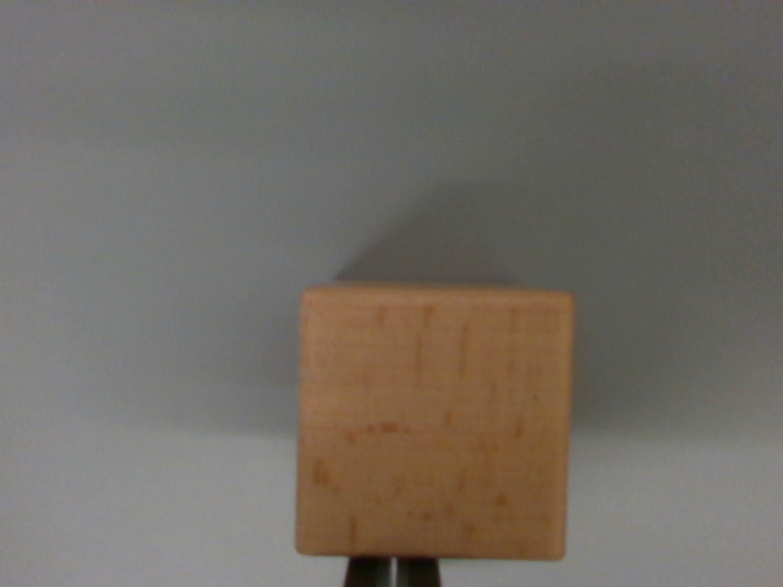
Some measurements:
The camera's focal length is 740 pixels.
The small light wooden cube is approximately 1.6 inches in width.
